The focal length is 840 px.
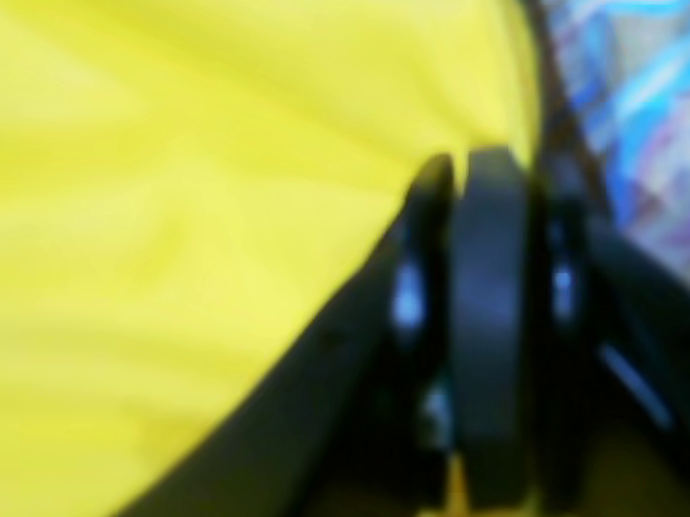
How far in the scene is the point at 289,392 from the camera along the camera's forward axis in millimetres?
79

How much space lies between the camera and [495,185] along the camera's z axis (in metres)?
0.098

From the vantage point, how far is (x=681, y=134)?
0.152 meters

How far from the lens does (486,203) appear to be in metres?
0.095

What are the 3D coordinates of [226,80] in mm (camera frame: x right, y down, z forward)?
(-20, -32, 159)

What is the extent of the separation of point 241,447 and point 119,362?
84 mm

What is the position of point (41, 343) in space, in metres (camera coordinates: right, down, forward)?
(-0.050, 0.015, 0.156)

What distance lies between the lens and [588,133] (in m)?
0.155

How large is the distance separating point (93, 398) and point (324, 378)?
0.083 m

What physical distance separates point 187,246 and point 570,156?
7.1cm

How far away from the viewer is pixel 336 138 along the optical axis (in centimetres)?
15.1

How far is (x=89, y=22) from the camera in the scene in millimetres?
177

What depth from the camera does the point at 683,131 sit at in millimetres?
152

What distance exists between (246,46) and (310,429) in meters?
0.102

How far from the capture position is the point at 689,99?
15.3cm

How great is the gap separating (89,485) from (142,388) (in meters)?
0.018

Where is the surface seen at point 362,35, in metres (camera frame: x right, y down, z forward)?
(0.004, -0.040, 0.153)
